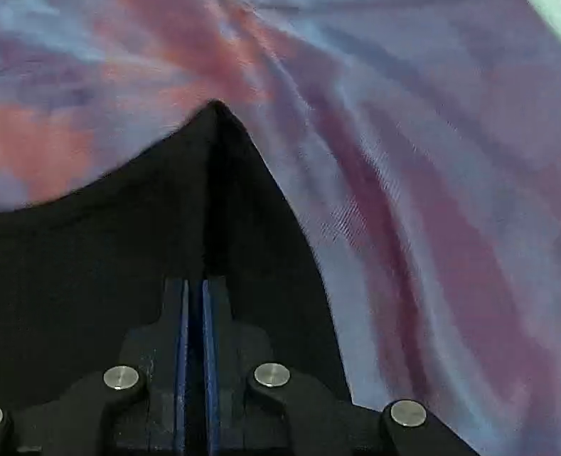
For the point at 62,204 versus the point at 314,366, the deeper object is the point at 62,204.
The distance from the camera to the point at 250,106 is 7.4in.
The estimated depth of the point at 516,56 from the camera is 7.7in.
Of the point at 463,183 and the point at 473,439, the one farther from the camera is the point at 463,183.
